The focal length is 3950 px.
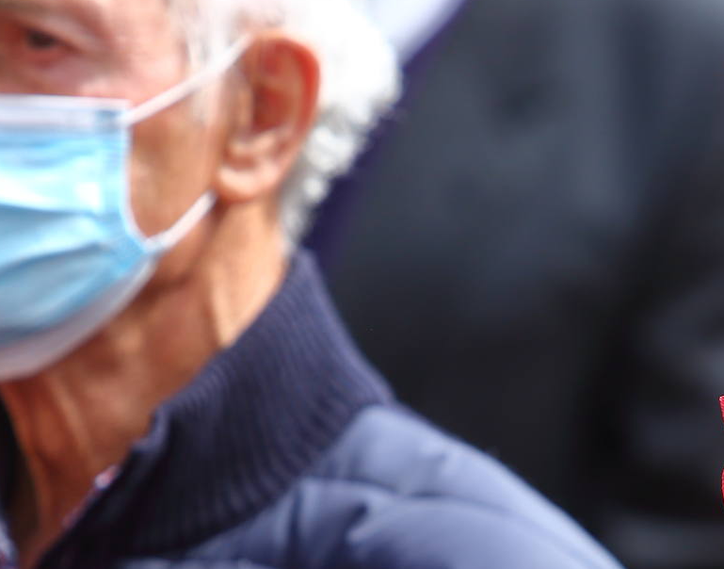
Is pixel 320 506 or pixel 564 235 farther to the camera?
pixel 564 235

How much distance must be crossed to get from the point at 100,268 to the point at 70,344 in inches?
5.3

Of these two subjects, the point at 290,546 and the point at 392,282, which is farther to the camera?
the point at 392,282

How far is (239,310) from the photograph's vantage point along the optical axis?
4.87 meters

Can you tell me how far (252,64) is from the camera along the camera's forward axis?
190 inches

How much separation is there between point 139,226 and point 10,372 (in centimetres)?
23

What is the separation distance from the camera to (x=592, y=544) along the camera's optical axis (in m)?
4.63

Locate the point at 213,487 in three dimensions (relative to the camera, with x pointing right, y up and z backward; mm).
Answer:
(-172, -234, -4559)

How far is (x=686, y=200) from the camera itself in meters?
6.59

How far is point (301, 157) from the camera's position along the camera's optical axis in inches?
199

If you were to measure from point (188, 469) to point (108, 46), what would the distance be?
0.50 metres

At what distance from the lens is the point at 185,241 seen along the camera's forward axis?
4746mm

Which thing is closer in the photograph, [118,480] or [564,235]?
[118,480]

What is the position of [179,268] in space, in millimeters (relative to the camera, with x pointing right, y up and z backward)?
(-219, 19, -4753)

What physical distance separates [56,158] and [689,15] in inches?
97.6

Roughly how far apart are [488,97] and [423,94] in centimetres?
11

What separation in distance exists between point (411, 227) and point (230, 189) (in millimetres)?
1906

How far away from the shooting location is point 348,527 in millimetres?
4531

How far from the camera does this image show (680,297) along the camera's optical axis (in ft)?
21.5

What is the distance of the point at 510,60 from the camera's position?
276 inches

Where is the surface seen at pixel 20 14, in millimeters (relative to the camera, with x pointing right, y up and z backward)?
(-384, 303, -4458)
